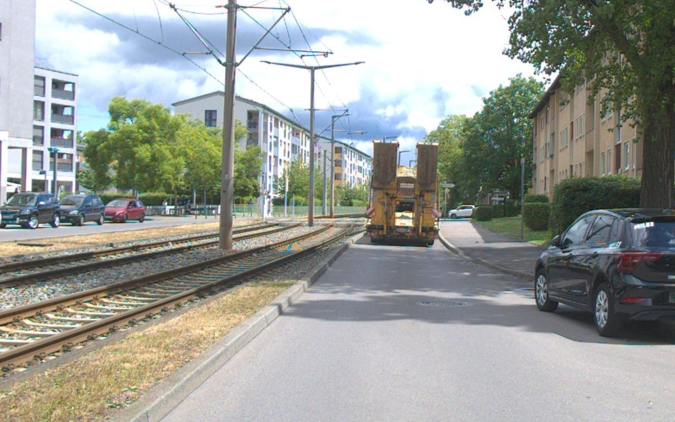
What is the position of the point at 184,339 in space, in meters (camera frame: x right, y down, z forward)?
(-1.52, 1.23, 9.38)

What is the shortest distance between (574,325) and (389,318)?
2400mm

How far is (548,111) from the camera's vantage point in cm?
7541

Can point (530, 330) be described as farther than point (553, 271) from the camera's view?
No

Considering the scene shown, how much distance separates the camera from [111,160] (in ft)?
204

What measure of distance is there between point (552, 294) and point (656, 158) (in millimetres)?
12137

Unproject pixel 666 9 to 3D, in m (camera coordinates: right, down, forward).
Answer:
(8.11, -4.74, 22.00)

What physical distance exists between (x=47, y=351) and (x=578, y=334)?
5836mm

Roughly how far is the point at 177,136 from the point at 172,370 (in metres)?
57.8

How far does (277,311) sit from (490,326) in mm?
2703

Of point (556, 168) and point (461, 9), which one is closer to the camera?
point (461, 9)

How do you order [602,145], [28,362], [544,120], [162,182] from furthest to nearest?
[544,120]
[162,182]
[602,145]
[28,362]

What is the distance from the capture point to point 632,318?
1012 cm

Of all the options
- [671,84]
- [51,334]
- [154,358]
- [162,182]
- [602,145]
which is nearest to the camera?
[154,358]

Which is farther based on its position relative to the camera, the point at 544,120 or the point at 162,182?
the point at 544,120

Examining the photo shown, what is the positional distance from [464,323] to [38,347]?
5.03 m

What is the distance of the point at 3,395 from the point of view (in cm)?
701

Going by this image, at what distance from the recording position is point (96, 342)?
10.7 meters

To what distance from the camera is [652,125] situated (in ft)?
77.5

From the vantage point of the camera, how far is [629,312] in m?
9.93

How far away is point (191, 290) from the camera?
17.2 m

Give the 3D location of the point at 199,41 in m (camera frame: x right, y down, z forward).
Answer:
(-4.21, -4.95, 28.55)

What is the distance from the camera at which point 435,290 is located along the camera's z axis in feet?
52.2
